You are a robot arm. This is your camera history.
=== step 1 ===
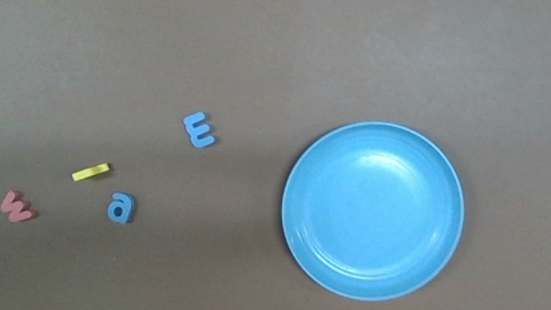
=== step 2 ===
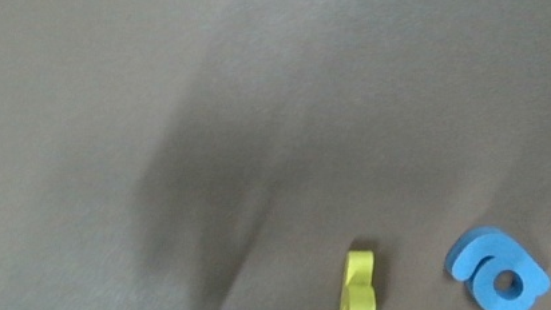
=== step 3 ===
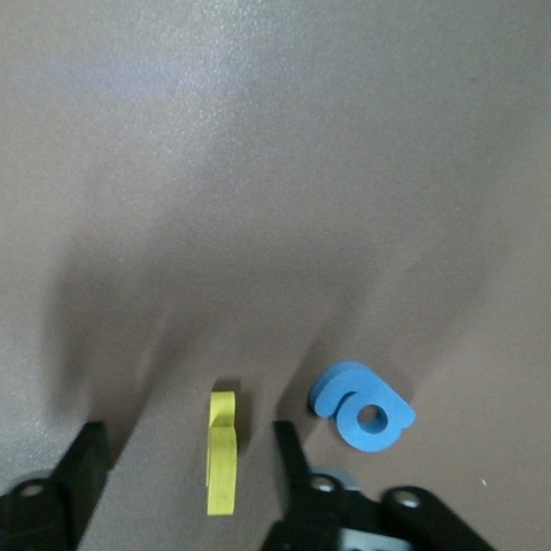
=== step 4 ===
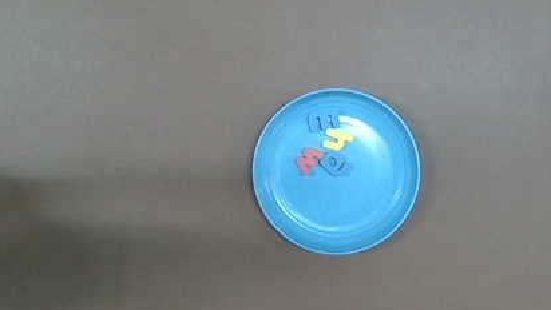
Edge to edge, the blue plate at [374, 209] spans 0.199 m.
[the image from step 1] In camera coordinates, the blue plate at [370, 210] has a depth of 0.579 m.
